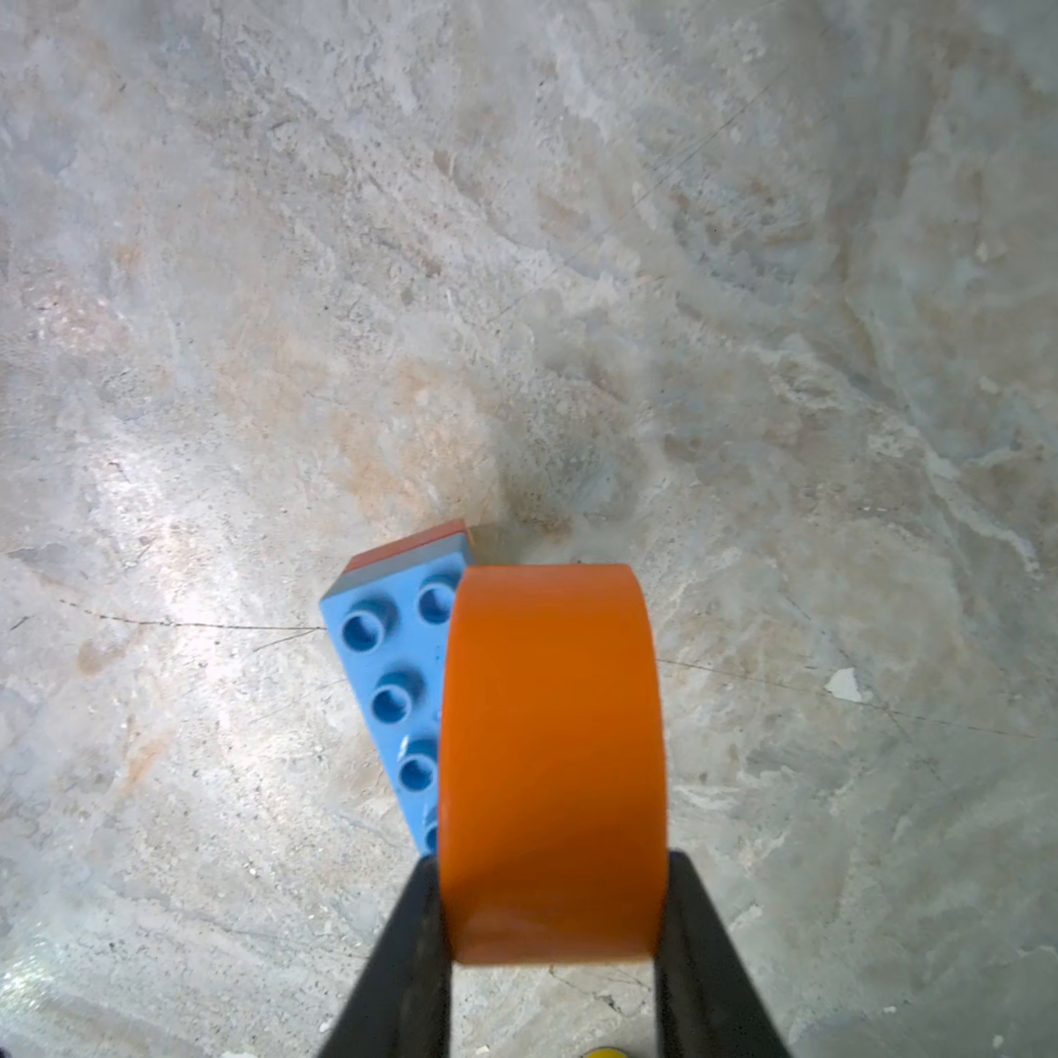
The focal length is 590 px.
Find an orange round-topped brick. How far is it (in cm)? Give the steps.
Pixel: (555, 824)
Opposite edges: (440, 765), (663, 763)
Apparent size = sqrt((663 - 440)^2 + (765 - 763)^2) = 223 px
Real size: about 3.0 cm
Depth = focal length * real size / apparent size = 590 * 3.0 / 223 = 7.9 cm
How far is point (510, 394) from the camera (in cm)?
23.6
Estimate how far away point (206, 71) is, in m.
0.20
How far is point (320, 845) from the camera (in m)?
0.25
